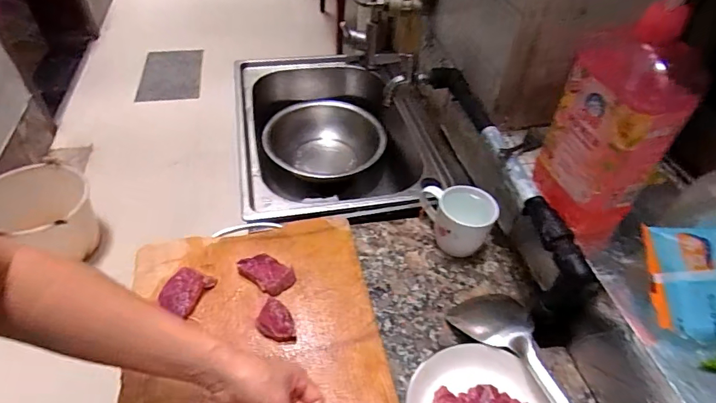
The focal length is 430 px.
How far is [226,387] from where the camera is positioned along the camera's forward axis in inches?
15.31

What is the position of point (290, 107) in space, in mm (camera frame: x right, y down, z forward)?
(-166, -231, 1062)

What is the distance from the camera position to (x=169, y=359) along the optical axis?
1.238ft

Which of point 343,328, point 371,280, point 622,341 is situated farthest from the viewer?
point 371,280

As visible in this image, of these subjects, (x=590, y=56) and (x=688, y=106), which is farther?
(x=590, y=56)

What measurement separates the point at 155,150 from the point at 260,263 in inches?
59.21

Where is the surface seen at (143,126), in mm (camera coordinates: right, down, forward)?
(-949, -330, 1908)

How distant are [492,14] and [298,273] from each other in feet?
2.173

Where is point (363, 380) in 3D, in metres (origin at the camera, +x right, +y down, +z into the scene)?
(0.006, 0.204, 0.491)

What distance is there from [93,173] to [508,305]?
168.7 centimetres

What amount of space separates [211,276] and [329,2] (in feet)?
7.383

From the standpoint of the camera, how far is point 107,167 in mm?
1719

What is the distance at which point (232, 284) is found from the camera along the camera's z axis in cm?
56.9

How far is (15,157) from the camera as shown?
157.1 cm

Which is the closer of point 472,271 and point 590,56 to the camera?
point 590,56

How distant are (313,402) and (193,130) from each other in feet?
5.574

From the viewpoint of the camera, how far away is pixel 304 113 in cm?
107.0

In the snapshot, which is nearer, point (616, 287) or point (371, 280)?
point (616, 287)

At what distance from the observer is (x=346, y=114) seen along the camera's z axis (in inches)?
41.67

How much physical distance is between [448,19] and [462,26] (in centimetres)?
4.4

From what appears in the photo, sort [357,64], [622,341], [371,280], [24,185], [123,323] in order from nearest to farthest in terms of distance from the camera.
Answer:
[123,323] → [622,341] → [371,280] → [357,64] → [24,185]

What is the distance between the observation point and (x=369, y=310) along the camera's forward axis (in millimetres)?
549

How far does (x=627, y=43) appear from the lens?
0.415 m
